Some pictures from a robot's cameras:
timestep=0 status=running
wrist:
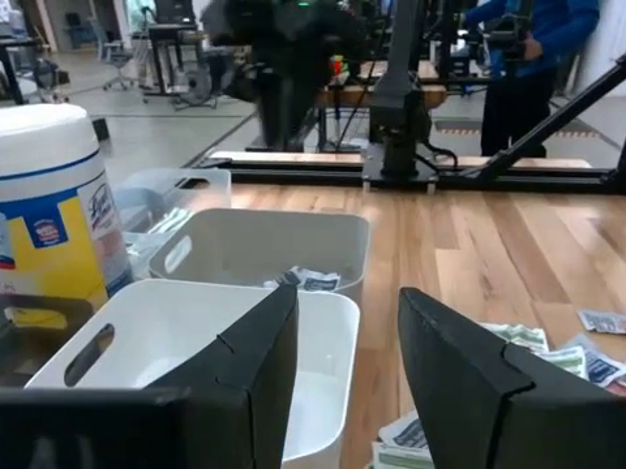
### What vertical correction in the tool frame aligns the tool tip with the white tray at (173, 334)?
14.6 cm down

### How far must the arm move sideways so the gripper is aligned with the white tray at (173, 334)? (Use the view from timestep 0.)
13.4 cm to the left

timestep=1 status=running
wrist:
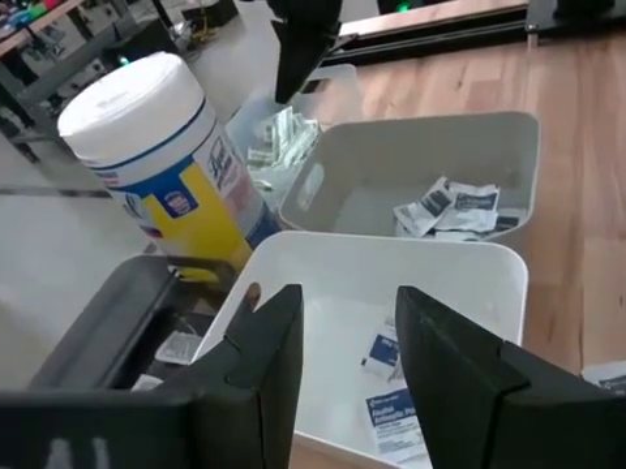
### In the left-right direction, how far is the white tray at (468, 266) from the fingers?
9.0 cm to the right

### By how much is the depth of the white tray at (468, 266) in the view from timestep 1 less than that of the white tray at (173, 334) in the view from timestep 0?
8.6 cm

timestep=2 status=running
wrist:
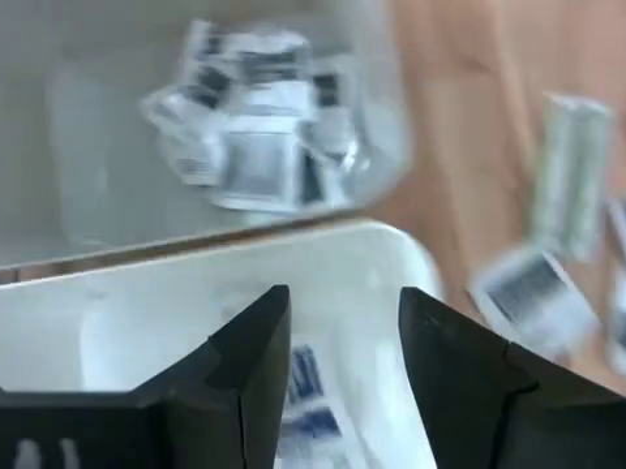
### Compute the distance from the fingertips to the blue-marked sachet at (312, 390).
12.0 cm

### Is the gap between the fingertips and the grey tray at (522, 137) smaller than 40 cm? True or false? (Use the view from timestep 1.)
True

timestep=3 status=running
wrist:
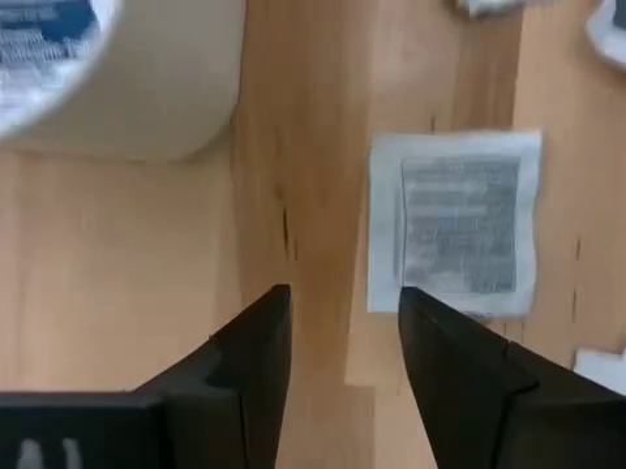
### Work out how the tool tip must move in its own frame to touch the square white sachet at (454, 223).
3.1 cm to the right; 1.7 cm up; 2.3 cm forward

